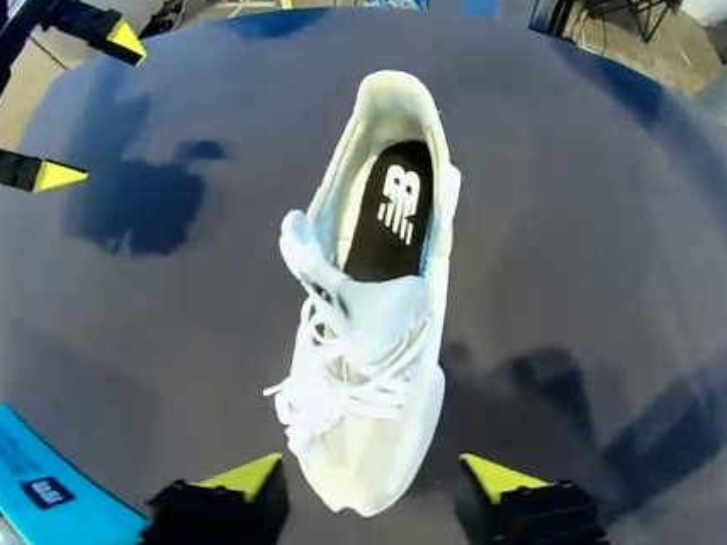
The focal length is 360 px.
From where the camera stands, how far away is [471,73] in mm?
324

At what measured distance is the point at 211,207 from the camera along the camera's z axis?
324 mm

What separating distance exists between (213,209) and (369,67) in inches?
8.60

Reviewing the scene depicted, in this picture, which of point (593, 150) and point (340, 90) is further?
point (340, 90)

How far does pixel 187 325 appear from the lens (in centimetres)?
29.9

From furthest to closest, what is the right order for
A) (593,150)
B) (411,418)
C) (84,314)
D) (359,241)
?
(84,314) → (593,150) → (359,241) → (411,418)

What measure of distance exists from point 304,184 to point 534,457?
0.302 metres

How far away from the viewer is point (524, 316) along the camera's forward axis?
26.1cm

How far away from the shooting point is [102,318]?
31.8cm

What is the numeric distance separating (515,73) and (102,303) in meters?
0.509

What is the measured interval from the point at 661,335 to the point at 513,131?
0.233 m

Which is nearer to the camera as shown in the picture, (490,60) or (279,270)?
(279,270)

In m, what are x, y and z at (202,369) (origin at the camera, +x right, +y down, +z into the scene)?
(-0.143, 0.082, 0.287)

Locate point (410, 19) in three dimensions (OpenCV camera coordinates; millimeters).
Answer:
(52, -313, 357)

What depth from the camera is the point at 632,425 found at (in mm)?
223

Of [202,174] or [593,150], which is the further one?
[202,174]

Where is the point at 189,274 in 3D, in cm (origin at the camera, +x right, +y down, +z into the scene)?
(-16.4, -0.2, 31.1)

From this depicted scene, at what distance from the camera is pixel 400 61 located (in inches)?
13.33

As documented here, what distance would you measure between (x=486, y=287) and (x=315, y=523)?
0.789 ft

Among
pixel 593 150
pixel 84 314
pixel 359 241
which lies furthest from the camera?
pixel 84 314

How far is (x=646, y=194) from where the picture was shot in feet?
0.885

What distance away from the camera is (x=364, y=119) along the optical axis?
218 mm

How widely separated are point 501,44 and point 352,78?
17.8 cm
